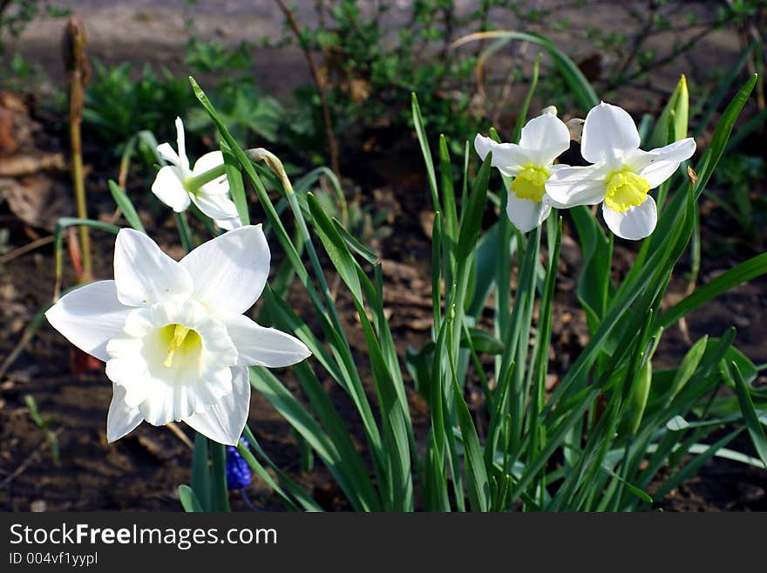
- Estimate the camera's range to the dried stem located at <76, 119>. Measure in centimeters. Tell me briefly.
- 68.9 centimetres.
- Is the green sheath on bud located at <638, 399> at less than 100 centimetres from the camera?
- Yes
- is the white daffodil flower located at <179, 332> more distant from the lens than the small blue flower located at <237, 468>
- No
